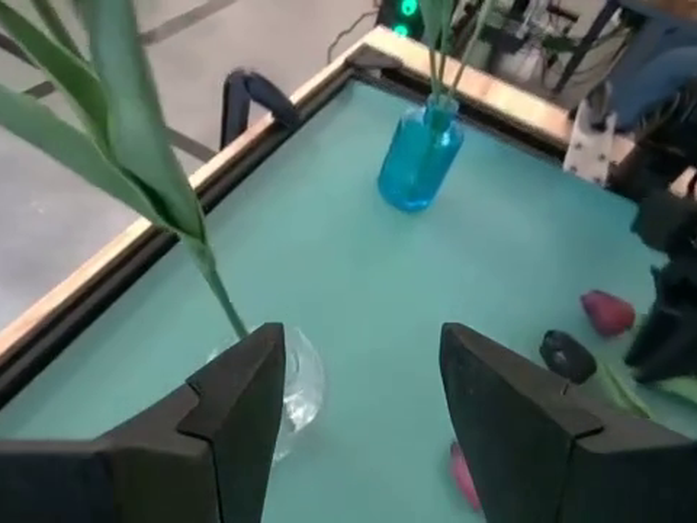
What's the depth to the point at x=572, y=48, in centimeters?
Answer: 247.3 cm.
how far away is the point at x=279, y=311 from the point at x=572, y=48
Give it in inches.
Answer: 105.1 in.
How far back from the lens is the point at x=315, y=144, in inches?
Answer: 20.4 in.
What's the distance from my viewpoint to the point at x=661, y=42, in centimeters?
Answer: 135.3 cm.
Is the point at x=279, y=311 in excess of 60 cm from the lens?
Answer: No.
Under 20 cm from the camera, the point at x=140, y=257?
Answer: No.
